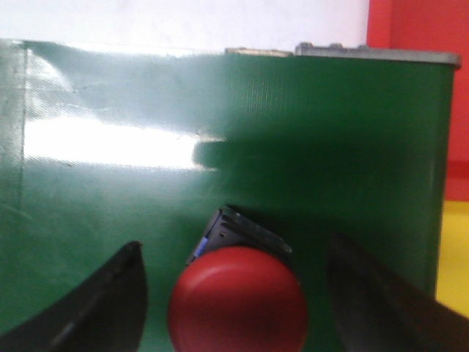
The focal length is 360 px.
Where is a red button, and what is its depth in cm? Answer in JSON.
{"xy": [239, 308], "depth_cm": 10.2}
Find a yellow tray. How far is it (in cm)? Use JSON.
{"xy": [456, 256], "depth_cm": 23.9}
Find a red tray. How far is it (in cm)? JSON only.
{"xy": [425, 26], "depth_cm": 23.8}
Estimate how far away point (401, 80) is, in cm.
17.0
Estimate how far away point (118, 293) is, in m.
0.089
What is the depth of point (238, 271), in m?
0.104
